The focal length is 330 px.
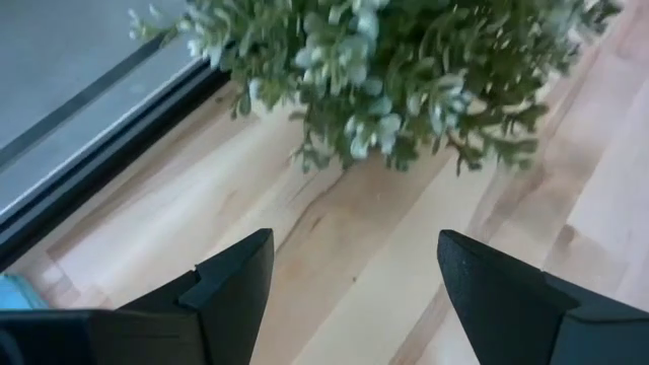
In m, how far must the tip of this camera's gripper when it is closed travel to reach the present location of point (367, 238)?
0.118

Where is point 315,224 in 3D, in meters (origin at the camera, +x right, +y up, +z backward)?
(-0.008, -0.027, -0.230)

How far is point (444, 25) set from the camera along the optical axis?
0.325ft

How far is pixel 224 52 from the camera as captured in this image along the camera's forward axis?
0.120m

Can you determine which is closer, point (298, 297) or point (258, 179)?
point (298, 297)

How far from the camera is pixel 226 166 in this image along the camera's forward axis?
249 mm

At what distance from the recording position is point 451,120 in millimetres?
100

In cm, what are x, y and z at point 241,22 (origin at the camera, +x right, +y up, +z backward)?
(-2.9, 5.6, -11.2)

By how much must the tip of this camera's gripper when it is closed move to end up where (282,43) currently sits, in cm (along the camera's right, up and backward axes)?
(-2.6, 6.8, -0.3)

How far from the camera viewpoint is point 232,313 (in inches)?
2.83

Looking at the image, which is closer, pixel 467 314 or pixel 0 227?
pixel 467 314

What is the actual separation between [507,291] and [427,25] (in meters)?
0.080

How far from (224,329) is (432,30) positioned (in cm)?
10.1

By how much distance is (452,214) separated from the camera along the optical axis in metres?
0.231

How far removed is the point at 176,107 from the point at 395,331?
227mm

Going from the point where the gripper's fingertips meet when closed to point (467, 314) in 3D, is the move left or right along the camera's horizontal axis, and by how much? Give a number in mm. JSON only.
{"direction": "right", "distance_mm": 28}

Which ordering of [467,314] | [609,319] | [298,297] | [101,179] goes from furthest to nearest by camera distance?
[101,179] → [298,297] → [467,314] → [609,319]

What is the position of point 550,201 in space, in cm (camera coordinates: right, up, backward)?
(16.0, -1.1, -23.4)

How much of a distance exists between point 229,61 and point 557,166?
246 millimetres

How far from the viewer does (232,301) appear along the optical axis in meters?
0.072

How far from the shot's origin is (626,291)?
20.7 centimetres

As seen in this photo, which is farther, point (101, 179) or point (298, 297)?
point (101, 179)

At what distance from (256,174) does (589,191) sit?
245 mm

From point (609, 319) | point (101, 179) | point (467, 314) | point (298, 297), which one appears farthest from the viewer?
point (101, 179)

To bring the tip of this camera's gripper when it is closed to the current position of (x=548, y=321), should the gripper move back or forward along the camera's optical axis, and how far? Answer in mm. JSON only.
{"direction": "back", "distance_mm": 49}

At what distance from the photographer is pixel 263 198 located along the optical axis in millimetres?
238

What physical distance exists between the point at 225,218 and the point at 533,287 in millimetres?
201
